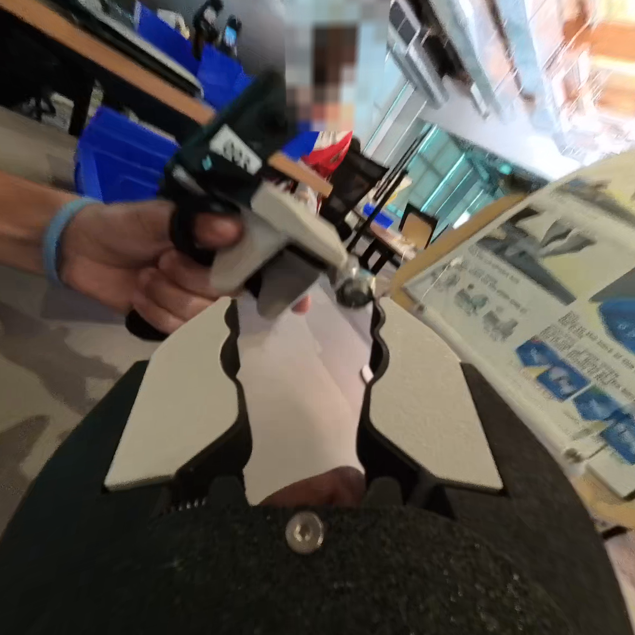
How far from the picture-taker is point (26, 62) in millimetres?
616

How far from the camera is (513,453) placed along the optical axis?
2.63 inches

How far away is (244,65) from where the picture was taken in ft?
10.622

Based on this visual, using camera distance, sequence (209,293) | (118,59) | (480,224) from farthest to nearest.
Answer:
(118,59)
(480,224)
(209,293)

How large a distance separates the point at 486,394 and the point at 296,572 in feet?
0.204

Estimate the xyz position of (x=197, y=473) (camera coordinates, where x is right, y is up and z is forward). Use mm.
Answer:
(-25, -32, 62)

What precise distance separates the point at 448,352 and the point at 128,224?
0.626 feet

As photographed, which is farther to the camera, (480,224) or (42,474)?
(480,224)

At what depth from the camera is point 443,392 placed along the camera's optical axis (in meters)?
0.081

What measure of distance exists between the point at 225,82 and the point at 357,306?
81.1 cm

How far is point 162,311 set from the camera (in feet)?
0.615

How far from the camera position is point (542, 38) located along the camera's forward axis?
3136 millimetres

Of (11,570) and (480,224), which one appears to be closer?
(11,570)

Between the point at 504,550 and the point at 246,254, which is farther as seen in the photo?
the point at 246,254

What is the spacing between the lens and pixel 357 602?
0.042m

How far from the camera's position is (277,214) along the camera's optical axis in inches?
5.70

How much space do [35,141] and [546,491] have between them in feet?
2.088

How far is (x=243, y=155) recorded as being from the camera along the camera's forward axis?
0.755ft

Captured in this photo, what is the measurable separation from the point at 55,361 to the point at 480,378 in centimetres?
26.0

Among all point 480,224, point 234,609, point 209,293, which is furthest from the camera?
point 480,224

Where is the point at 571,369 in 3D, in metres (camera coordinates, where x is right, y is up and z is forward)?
(0.250, -0.051, 0.310)

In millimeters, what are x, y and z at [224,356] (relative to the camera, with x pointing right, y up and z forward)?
(-29, -12, 92)

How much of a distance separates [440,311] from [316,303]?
0.236m
